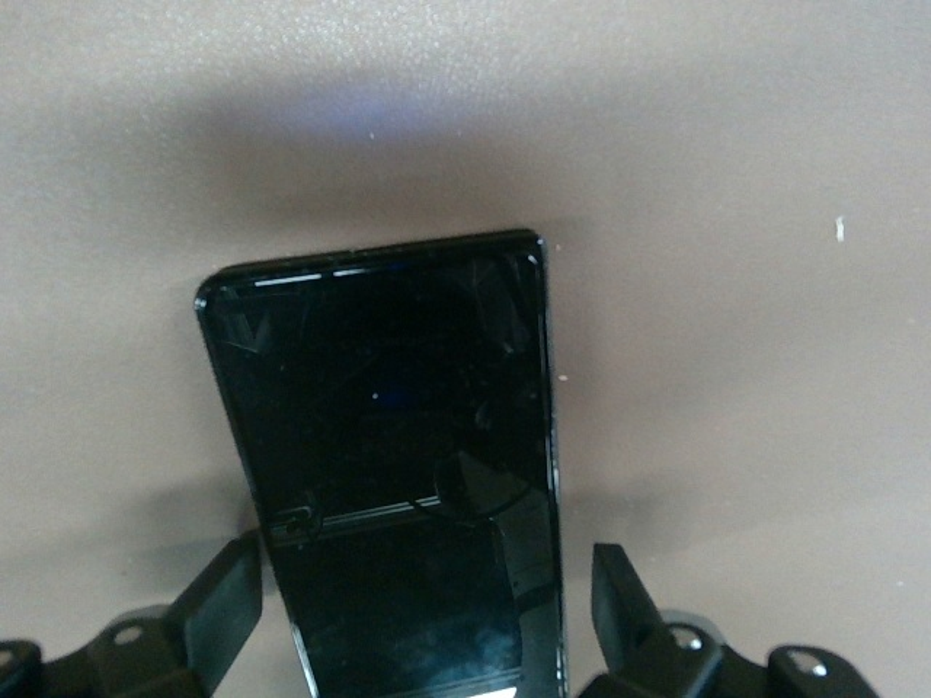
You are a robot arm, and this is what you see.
In the gripper's frame, the phone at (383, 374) sits relative to its pointing line, up or down, at 59 mm up.
Relative to the jaws, the side-to-side position of the phone is 8 mm left.
